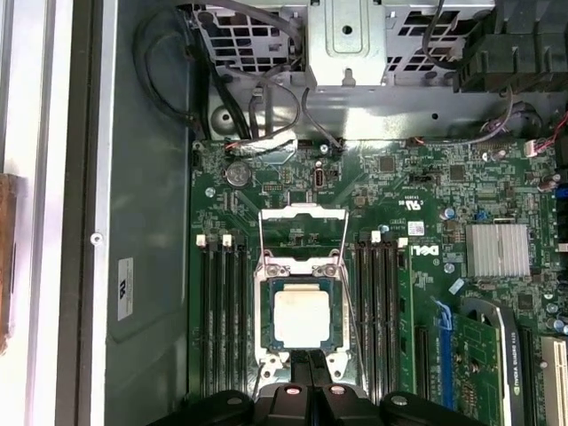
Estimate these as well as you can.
How wide is the finned silver heatsink at pixel <498, 248> where the fingers would close on it? 4.8 cm
